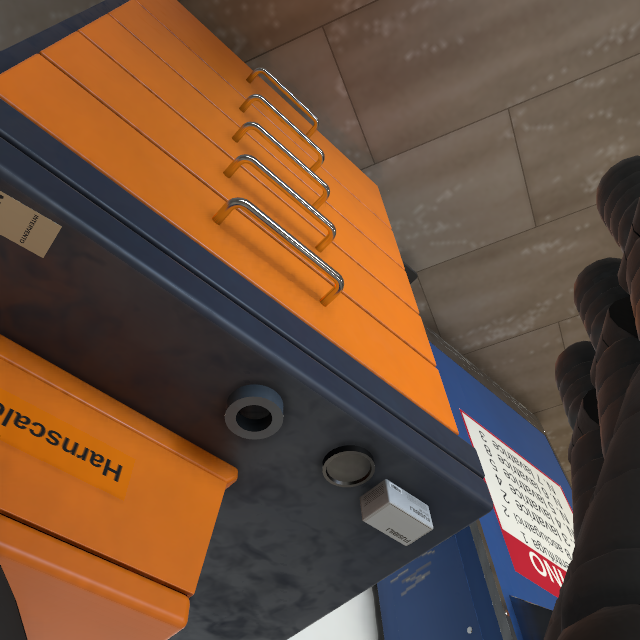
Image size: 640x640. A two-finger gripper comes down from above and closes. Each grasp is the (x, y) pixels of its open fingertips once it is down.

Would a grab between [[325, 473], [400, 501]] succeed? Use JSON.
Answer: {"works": false, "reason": "finger_hits_object"}

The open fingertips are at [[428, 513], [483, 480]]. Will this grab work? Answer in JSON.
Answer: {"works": false, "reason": "finger_hits_object"}

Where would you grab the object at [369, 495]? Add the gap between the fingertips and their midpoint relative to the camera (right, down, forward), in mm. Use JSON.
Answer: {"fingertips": [[369, 525], [425, 488]], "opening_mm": 73, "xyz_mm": [74, 181, 581]}

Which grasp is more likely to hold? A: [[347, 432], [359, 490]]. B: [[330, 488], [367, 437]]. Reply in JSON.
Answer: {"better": "B", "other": "blocked"}

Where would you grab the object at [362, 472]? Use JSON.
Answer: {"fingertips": [[310, 467], [385, 459]]}

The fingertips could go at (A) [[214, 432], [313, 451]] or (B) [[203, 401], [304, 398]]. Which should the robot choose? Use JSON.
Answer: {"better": "B", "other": "slips"}

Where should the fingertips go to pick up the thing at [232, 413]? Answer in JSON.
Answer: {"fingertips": [[201, 399], [306, 416]]}

